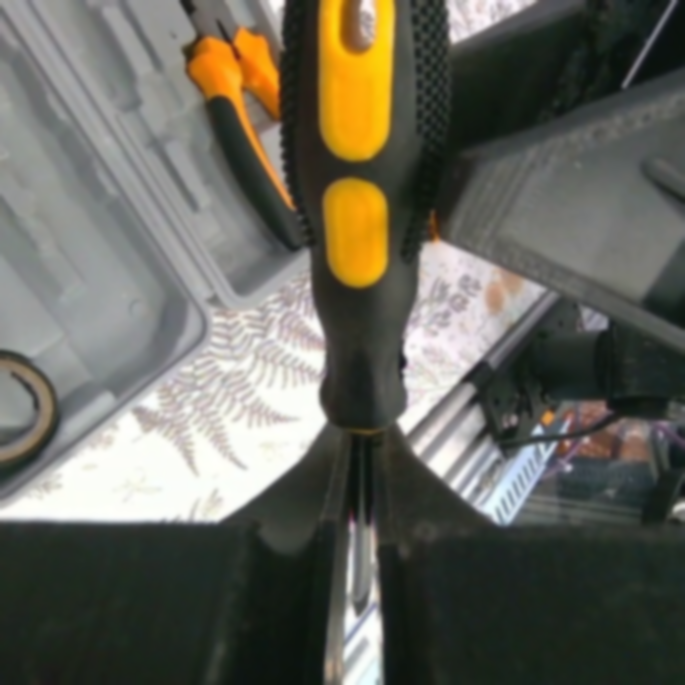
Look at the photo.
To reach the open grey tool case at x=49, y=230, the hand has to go left.
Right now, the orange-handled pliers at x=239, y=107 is 7.6 in from the gripper tips.
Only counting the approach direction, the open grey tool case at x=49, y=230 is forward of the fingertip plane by 3.9 in.
